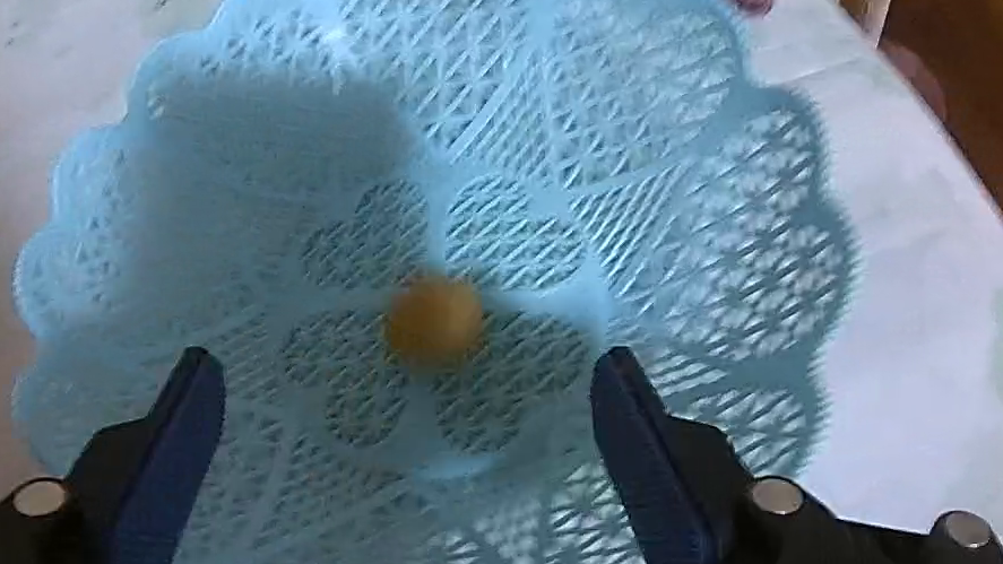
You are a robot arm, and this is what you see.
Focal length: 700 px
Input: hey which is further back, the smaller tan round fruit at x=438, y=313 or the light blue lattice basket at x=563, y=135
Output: Farther: the light blue lattice basket
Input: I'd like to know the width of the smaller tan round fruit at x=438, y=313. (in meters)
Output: Probably around 0.026m.
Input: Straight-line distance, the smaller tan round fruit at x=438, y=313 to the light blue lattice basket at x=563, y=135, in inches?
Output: My estimate is 3.0in.
